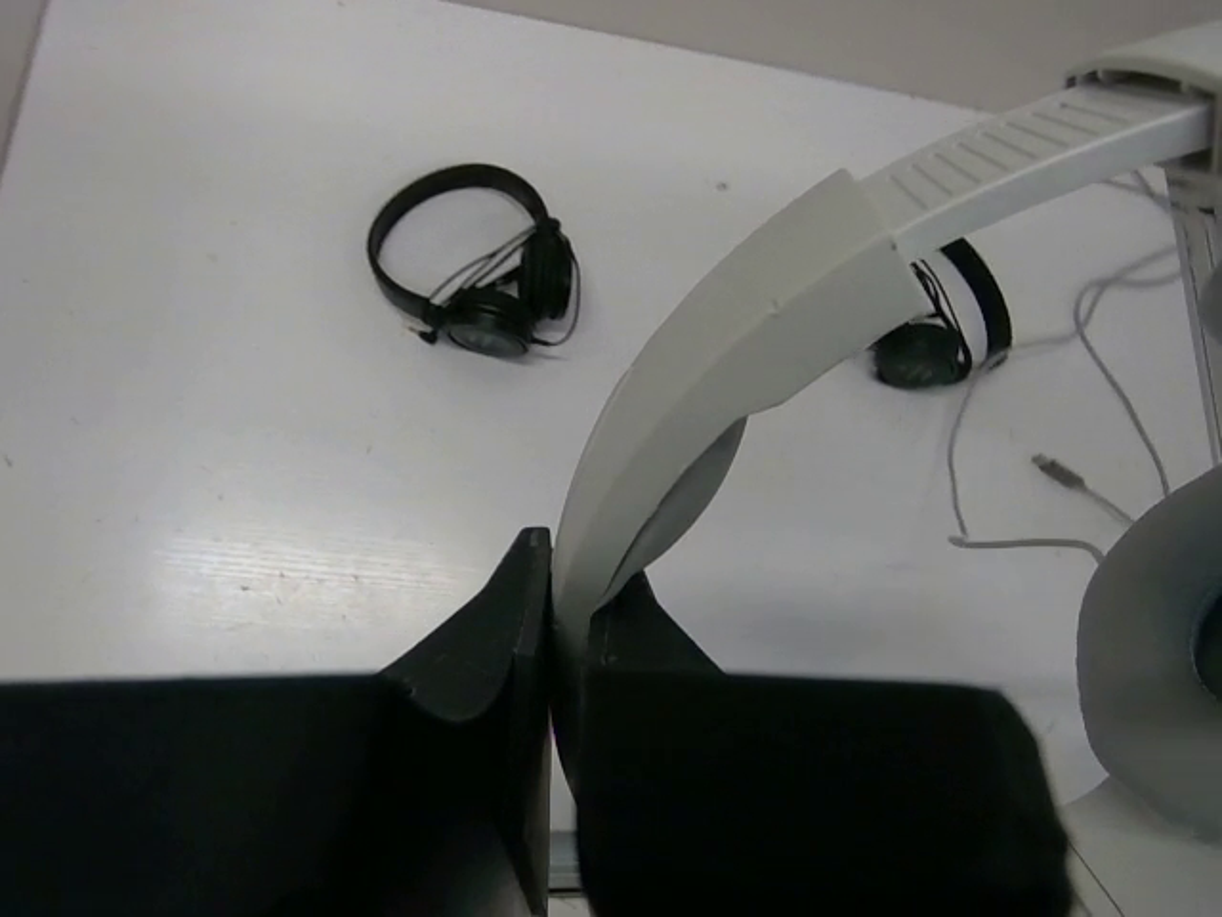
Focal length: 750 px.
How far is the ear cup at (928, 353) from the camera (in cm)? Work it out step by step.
Actual size ≈ 7.1 cm
Edge pixels: (876, 361), (961, 349)
Apparent size = √((961 - 876)² + (361 - 349)²) = 86 px
Distance from the camera = focal length · actual size / apparent size = 750 · 7.1 / 86 = 61.9 cm
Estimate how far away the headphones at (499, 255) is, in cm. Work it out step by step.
Actual size ≈ 14.1 cm
Edge pixels: (397, 307), (559, 226)
Apparent size = √((559 - 397)² + (307 - 226)²) = 181 px
Distance from the camera = focal length · actual size / apparent size = 750 · 14.1 / 181 = 58.4 cm
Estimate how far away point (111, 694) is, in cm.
3.4
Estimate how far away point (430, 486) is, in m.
0.577
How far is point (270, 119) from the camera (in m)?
0.617
